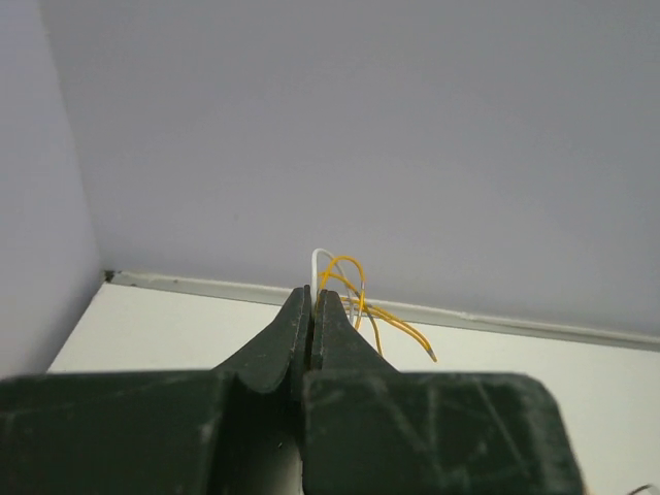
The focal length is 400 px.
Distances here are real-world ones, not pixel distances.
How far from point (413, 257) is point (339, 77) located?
302mm

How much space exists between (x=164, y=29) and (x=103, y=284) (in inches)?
15.13

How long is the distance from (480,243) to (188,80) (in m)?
0.47

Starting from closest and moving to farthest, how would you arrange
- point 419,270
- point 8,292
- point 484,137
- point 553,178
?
point 8,292 → point 484,137 → point 553,178 → point 419,270

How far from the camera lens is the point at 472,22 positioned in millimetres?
439

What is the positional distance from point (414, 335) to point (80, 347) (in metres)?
0.48

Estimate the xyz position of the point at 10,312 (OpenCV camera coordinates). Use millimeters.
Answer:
(-361, 67, 447)

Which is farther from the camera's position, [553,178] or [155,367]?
[553,178]

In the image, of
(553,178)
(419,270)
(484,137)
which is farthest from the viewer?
(419,270)

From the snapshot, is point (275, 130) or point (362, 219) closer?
point (275, 130)

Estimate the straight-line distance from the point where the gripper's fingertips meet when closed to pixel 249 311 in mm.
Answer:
505

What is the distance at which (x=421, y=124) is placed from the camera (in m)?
0.51

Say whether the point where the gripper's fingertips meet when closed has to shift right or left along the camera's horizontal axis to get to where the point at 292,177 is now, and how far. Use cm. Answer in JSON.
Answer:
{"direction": "left", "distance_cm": 5.1}

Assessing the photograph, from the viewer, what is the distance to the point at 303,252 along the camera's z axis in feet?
2.12

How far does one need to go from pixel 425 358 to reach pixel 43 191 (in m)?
0.56

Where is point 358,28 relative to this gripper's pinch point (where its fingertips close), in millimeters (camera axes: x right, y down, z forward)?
(34, -265, 294)

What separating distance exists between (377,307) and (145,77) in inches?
18.96

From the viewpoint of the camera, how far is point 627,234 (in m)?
0.62

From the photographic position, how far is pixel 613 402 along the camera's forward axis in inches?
24.40

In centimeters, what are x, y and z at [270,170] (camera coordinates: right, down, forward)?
(-8.6, -11.3, 55.4)

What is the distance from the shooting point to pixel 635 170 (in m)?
0.55

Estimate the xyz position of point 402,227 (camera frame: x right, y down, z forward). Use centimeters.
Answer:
(10.6, -3.9, 61.5)

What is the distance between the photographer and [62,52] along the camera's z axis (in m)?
0.46

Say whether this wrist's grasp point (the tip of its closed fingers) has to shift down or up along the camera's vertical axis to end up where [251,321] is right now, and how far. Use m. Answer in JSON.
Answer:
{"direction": "down", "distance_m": 0.088}

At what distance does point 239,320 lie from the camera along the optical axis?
61.6 cm

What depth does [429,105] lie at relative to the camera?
49.8 centimetres

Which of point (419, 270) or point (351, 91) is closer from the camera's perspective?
point (351, 91)
